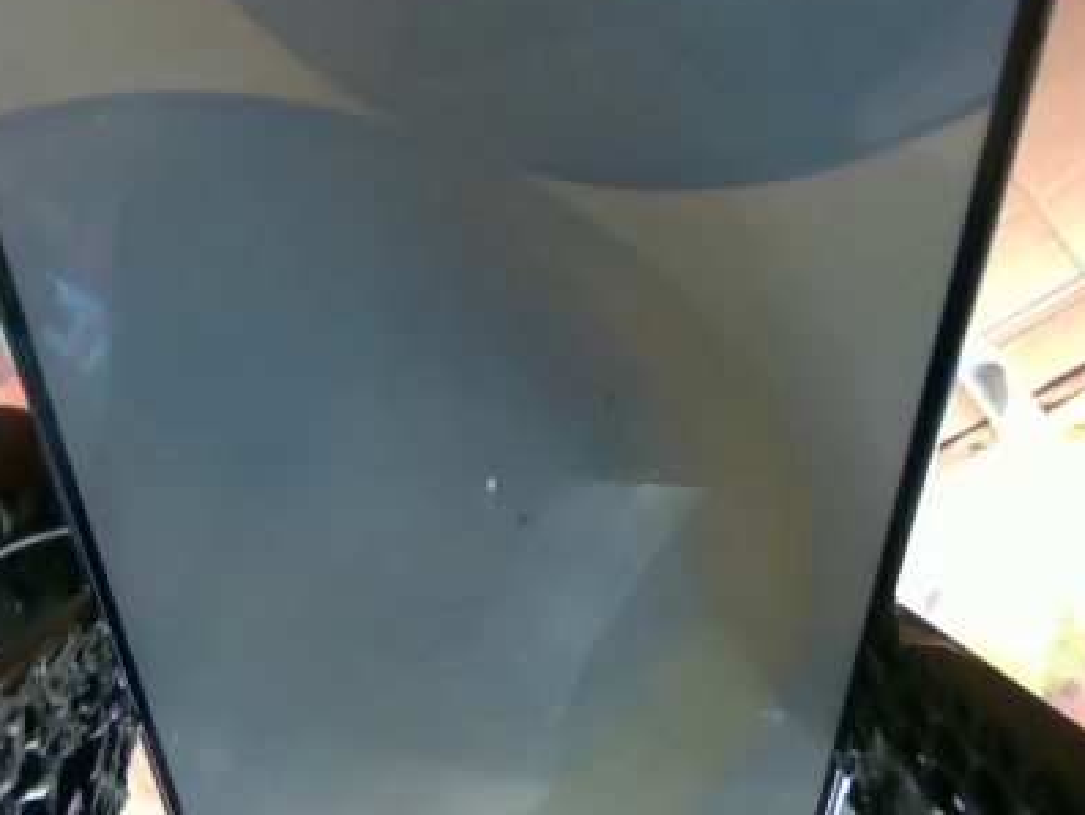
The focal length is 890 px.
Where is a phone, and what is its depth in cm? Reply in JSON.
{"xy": [479, 351], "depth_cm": 7.3}
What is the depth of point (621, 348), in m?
0.07
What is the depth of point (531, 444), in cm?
7.7
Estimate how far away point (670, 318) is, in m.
0.07
